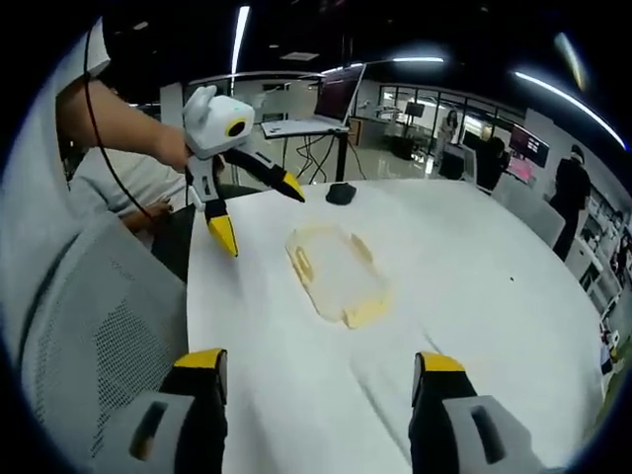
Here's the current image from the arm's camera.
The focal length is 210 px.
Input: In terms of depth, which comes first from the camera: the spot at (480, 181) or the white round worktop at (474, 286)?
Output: The white round worktop at (474, 286)
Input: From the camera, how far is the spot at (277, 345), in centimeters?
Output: 21.7 cm
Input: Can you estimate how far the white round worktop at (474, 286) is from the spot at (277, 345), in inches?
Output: 13.4 in
